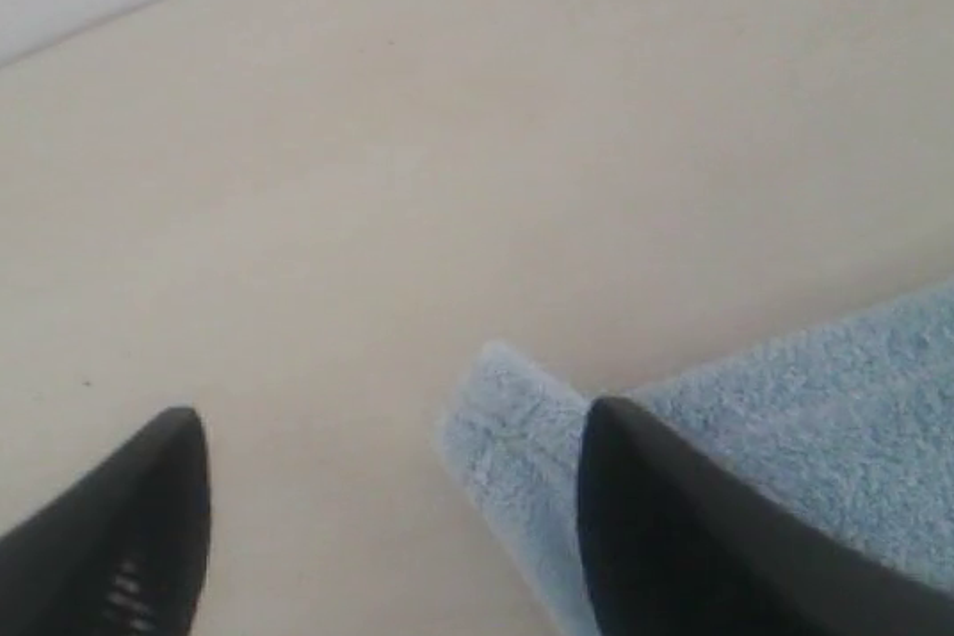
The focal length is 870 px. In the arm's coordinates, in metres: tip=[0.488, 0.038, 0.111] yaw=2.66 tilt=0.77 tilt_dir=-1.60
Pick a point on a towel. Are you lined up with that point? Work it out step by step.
Towel: pixel (835, 419)
Where the gripper would land if lowered straight down: (589, 537)
Error right in the picture: about 0.063 m
Error up in the picture: about 0.028 m
Picture right, in the arm's axes = (cos(yaw), sin(yaw)) = (cos(2.66), sin(2.66)) = (-0.886, 0.463)
Picture up, in the arm's axes = (-sin(yaw), cos(yaw)) = (-0.463, -0.886)
Move = error right * picture right + error up * picture up = 0.063 * (-0.886, 0.463) + 0.028 * (-0.463, -0.886) = (-0.069, 0.004) m
Goal = tip + move = (0.488, 0.038) + (-0.069, 0.004) = (0.419, 0.042) m
Distance to move = sqrt((-0.069)^2 + 0.004^2) = 0.069 m
Lined up (within 0.02 m)? 0.069 >= 0.02, so no
